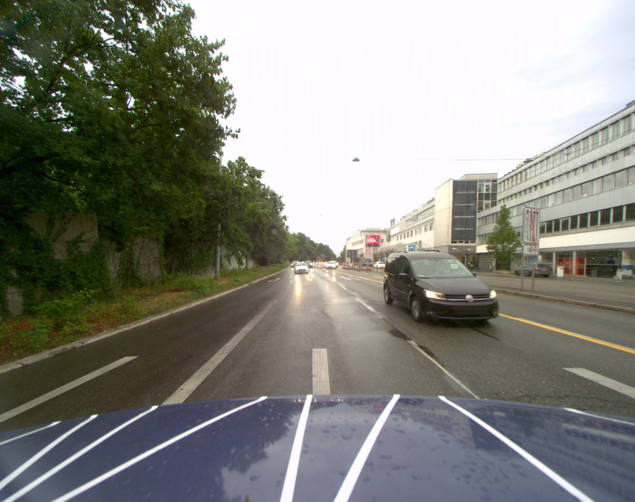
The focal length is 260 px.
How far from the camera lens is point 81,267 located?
26.5 feet

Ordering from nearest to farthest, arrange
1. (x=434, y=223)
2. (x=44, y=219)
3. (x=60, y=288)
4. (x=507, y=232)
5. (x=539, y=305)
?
(x=44, y=219) < (x=60, y=288) < (x=539, y=305) < (x=507, y=232) < (x=434, y=223)

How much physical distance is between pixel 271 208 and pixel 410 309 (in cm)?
3058

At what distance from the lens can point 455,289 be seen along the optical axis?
5948 mm

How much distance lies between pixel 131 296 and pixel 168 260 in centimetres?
673

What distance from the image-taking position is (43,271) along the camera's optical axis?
24.0 ft

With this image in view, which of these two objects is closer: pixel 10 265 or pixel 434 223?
pixel 10 265

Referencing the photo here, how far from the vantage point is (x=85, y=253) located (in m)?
8.45

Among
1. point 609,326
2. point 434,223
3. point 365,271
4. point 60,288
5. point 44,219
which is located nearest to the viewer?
point 609,326

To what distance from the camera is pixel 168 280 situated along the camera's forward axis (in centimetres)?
1392

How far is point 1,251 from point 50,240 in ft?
4.05

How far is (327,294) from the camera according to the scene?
12.6 metres

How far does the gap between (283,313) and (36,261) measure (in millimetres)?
7403

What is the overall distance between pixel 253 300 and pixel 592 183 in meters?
38.9

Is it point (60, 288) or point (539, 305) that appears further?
point (539, 305)

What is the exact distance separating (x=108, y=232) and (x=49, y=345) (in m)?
6.45

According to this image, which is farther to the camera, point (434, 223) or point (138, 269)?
point (434, 223)

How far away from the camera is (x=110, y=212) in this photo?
1145 cm

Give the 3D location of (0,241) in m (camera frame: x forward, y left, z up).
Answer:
(6.49, 8.27, 0.23)

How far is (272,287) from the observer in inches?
654

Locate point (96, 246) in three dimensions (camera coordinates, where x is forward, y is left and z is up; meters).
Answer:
(8.66, 7.61, 0.15)

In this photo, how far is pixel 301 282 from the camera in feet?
65.6

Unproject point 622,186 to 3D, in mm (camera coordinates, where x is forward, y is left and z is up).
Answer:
(29385, -32906, 6906)
